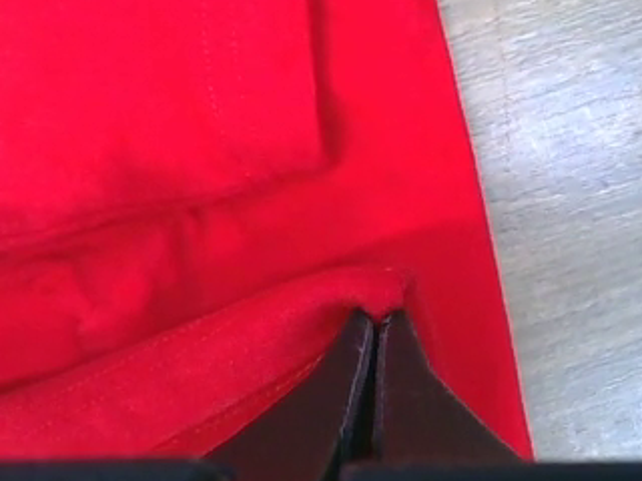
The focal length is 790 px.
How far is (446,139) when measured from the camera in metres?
0.178

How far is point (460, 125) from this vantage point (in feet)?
0.582

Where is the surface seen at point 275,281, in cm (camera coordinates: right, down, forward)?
(-1.0, 0.9, 18.2)

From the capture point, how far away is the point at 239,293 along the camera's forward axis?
0.601ft

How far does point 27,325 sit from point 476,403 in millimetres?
105

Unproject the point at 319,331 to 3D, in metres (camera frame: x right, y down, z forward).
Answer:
(0.000, 0.019, 0.162)

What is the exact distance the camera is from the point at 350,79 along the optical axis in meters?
0.177

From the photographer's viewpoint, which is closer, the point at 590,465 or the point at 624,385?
the point at 590,465

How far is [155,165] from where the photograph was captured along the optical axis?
17.7cm

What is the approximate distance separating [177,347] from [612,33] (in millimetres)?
122

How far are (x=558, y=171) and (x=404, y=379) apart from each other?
0.094 m

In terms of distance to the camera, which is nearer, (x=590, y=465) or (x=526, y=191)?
(x=590, y=465)

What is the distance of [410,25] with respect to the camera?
0.175 metres

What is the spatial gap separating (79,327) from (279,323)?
0.052 meters

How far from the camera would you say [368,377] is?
11.2cm

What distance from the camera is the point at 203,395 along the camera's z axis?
0.560 feet

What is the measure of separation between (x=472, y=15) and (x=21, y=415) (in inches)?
5.35

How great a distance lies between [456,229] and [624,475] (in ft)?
0.482

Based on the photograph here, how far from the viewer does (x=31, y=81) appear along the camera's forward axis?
181 mm

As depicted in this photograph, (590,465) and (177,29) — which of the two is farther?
(177,29)

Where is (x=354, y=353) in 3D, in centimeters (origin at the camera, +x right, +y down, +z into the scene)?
(0.5, 1.7, 12.0)
